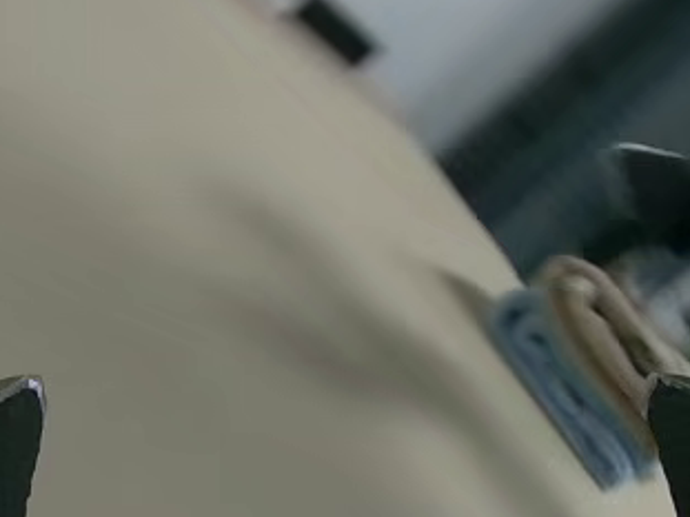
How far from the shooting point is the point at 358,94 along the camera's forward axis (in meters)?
0.776

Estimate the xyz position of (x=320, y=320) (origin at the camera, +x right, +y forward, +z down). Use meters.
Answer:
(-0.009, 0.321, 0.023)

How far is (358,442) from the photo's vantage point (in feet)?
0.913

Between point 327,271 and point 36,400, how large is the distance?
26.3 centimetres

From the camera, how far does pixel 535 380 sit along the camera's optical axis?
55.2 centimetres

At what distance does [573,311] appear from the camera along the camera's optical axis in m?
0.535

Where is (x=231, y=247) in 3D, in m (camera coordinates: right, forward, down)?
(-0.039, 0.299, -0.004)

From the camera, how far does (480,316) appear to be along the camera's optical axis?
577 millimetres

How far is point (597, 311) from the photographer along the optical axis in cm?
54.8

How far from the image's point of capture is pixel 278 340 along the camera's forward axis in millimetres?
279

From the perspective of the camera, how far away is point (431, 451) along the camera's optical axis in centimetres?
32.7

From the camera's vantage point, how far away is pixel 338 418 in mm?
279

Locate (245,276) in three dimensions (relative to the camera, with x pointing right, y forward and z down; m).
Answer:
(-0.034, 0.292, 0.006)
